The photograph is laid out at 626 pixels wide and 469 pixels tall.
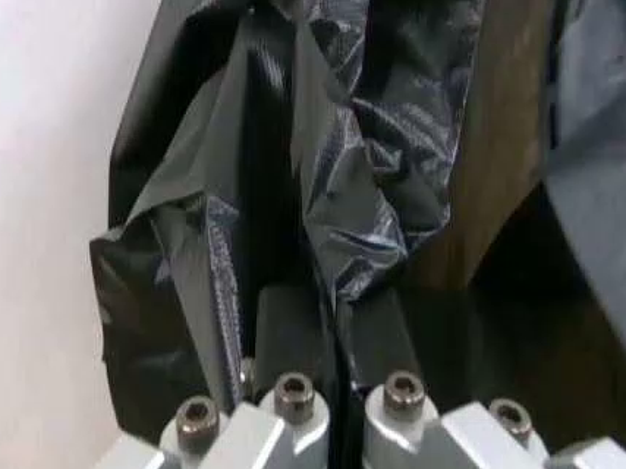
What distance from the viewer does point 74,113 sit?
0.802ft

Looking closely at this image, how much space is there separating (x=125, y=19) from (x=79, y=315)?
147 mm

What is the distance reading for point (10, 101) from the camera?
22.7cm

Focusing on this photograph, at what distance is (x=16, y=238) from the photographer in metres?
0.26

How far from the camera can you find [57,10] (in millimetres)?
221

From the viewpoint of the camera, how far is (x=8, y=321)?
0.908 ft

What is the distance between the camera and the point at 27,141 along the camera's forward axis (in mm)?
239

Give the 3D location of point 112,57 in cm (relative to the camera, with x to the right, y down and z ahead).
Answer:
(-10.3, -6.8, 24.3)

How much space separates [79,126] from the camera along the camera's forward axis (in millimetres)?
249

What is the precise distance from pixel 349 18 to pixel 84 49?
152 mm

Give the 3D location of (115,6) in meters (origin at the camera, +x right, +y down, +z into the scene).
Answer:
(-0.098, -0.085, 0.234)

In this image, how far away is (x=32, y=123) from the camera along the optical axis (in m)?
0.24

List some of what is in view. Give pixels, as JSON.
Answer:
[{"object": "garbage bag", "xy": [383, 135]}]

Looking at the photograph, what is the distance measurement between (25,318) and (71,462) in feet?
0.38
